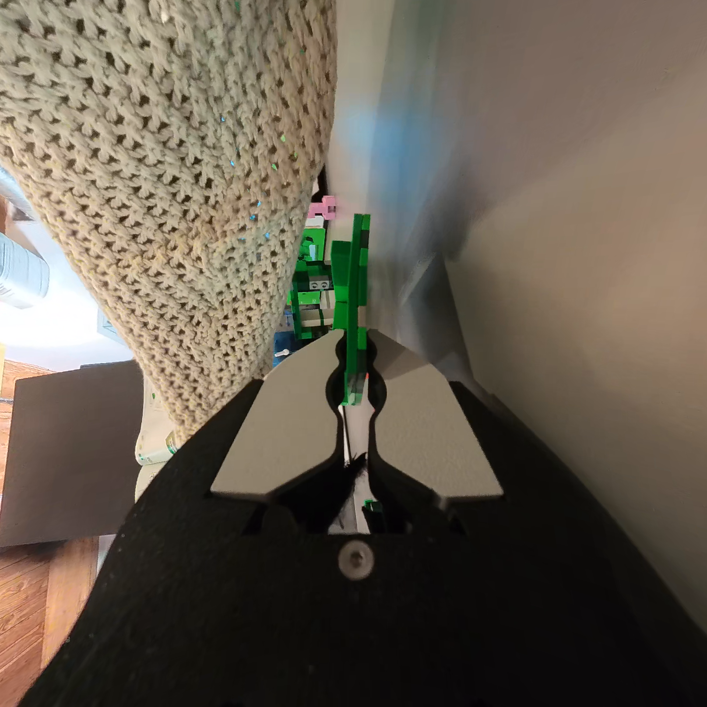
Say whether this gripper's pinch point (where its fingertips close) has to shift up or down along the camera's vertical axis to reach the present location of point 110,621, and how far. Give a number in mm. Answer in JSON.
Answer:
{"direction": "down", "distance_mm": 50}

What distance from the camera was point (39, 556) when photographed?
2892mm

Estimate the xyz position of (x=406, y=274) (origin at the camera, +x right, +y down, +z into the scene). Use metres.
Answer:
(0.029, -0.044, 0.165)

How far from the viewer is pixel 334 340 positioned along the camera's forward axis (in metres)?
0.116

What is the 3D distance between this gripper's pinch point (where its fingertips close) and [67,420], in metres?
0.656

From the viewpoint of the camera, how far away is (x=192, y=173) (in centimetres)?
9.6

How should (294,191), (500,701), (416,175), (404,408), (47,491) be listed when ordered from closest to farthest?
1. (500,701)
2. (404,408)
3. (294,191)
4. (416,175)
5. (47,491)

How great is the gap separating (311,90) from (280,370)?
9.3 cm

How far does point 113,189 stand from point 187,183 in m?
0.021

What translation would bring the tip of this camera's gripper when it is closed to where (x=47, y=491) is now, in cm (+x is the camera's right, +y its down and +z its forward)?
(-52.6, 24.5, 36.5)

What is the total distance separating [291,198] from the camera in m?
0.111

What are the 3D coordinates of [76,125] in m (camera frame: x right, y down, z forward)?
(-0.076, -0.062, 0.081)

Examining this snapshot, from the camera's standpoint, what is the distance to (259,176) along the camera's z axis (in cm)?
10.3

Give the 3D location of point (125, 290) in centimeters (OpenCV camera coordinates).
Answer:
(-8.5, -2.4, 11.1)

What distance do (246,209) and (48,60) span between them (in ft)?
0.177

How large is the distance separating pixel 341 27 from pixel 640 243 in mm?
336

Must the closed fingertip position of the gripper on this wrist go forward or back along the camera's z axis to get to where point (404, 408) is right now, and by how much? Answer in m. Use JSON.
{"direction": "back", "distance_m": 0.059}

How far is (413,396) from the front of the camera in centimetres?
8.9

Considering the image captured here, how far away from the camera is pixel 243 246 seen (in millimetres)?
115

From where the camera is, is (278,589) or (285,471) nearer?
(278,589)

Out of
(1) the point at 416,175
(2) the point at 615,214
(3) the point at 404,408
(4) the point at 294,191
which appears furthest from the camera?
(1) the point at 416,175

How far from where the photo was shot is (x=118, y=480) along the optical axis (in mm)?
495

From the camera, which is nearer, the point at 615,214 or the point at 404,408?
the point at 615,214

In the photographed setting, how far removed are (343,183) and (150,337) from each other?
259mm

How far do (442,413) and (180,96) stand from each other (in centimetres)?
11.6

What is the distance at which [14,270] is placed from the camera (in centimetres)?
221.4

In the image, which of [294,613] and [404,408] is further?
[404,408]
